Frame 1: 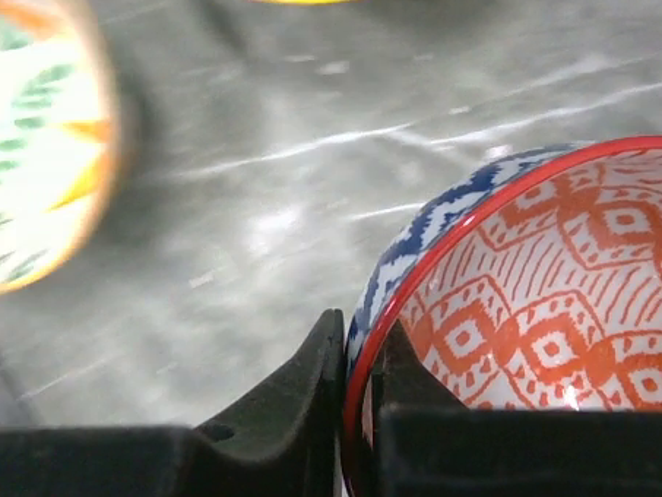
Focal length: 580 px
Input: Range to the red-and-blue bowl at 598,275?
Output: Approx. 14.7 centimeters.
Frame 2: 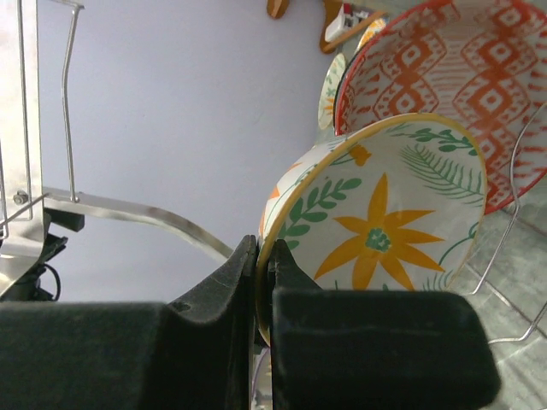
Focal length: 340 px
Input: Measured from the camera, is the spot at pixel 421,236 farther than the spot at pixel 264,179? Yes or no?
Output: No.
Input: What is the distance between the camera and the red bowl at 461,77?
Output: Approx. 19.0 centimeters.
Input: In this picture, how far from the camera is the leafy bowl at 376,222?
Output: Approx. 17.8 centimeters.
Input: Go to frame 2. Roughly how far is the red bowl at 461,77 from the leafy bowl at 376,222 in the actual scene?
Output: Approx. 9.8 centimeters.
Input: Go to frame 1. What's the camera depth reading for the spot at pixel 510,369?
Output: Approx. 15.5 centimeters.
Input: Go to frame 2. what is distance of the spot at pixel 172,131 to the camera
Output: Approx. 81.7 centimeters.
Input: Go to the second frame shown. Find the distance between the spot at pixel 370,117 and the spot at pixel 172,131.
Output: Approx. 69.8 centimeters.
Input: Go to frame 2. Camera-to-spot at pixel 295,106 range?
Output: Approx. 83.1 centimeters.
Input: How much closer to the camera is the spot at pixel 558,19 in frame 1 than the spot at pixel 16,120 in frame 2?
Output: 4.3 centimeters.
